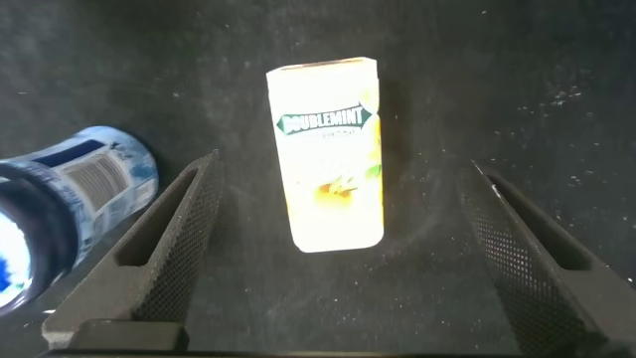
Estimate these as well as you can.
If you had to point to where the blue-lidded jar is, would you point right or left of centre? left
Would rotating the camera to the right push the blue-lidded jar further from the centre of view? yes
